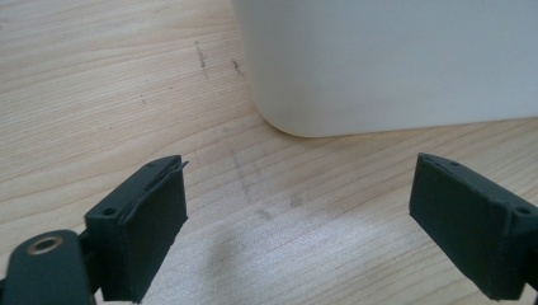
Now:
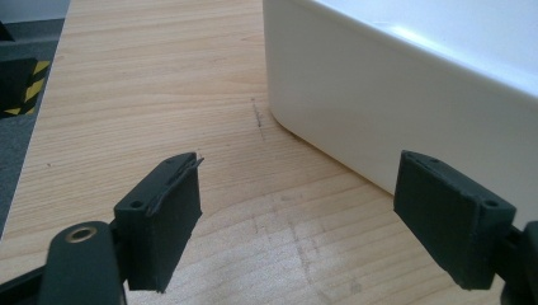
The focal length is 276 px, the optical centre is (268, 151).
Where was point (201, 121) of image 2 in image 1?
[143, 69]
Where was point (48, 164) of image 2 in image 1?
out of view
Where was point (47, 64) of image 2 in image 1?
hidden
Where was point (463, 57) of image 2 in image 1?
moved
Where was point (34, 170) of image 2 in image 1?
out of view
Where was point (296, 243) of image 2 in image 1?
[238, 168]
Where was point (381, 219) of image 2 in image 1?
[326, 137]
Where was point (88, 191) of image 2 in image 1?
[31, 147]
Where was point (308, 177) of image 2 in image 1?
[252, 107]
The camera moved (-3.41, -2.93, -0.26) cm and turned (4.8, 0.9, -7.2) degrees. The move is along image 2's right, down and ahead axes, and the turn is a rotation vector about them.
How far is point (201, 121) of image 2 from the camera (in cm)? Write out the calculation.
Same point in image 1: (143, 69)
Lens distortion: small
Corrected for the turn = (143, 69) rotated by (-4.8, -0.9, 7.2) degrees = (150, 78)
Shift in x = 150 - 201 = -51 px
Pixels from centre = 150 - 268 = -118 px
Depth = (focal length × move right - pixels from centre × move ahead) / shift = (276 × (-3.41) - (-118) × (-0.26)) / (-51) = (-941.16 - 30.68) / (-51) = -971.84 / (-51) = 19.1 cm
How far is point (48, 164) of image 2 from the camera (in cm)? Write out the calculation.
Same point in image 1: out of view, so can't triangulate
Depth by eye ≈ 16.7 cm
